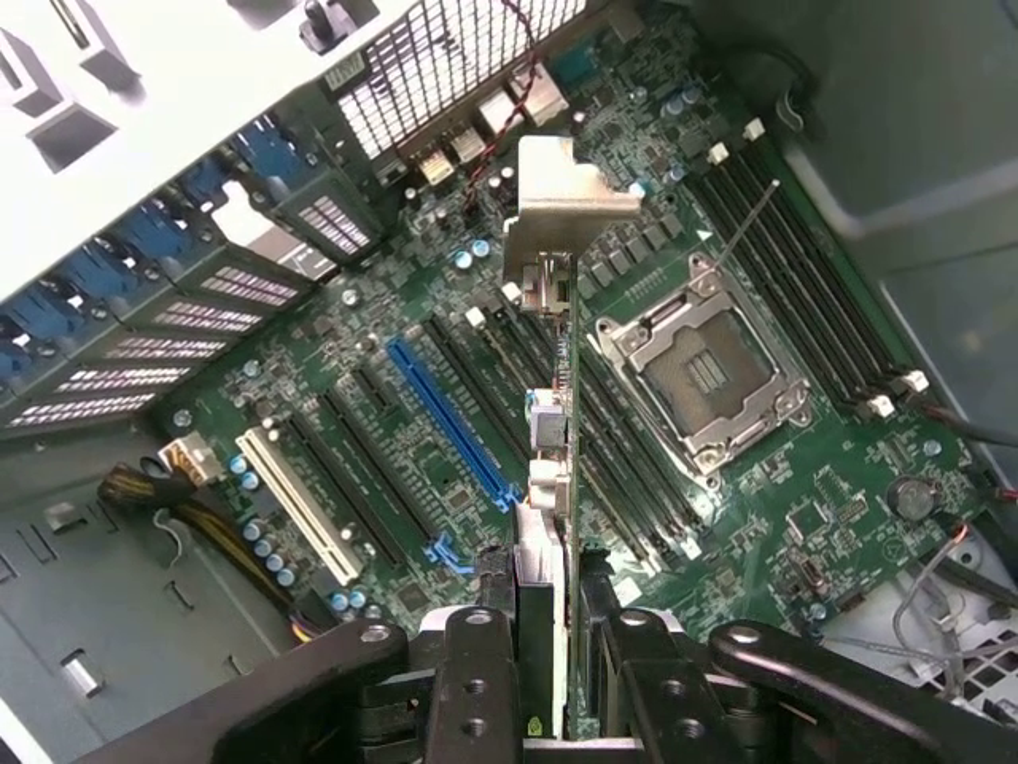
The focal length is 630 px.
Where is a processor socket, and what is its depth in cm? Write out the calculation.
Pixel: (711, 378)
Opposite edges: (660, 302), (754, 442)
Size in pixels = √((754 − 660)² + (442 − 302)²) = 169 px
Real size ≈ 8.3 cm
Distance = focal length × real size ÷ size in pixels = 630 × 8.3 ÷ 169 = 30.9 cm
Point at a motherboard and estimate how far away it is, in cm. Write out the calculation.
Pixel: (376, 406)
Opposite edges: (331, 608), (830, 237)
Size in pixels = √((830 − 331)² + (608 − 237)²) = 622 px
Real size ≈ 30.6 cm
Distance = focal length × real size ÷ size in pixels = 630 × 30.6 ÷ 622 = 31.0 cm
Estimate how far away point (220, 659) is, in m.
0.25
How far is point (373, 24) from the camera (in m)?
0.15
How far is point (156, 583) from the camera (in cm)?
24.3
